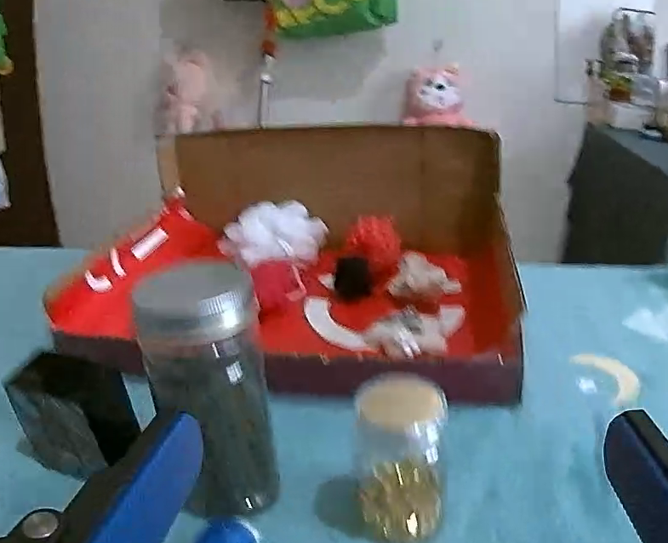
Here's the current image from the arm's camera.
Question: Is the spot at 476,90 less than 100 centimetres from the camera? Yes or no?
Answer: no

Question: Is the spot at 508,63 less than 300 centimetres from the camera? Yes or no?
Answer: yes

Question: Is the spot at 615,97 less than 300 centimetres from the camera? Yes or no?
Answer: yes

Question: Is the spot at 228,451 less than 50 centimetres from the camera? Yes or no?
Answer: yes

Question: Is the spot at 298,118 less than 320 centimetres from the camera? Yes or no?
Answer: yes

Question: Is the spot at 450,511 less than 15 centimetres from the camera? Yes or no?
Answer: no

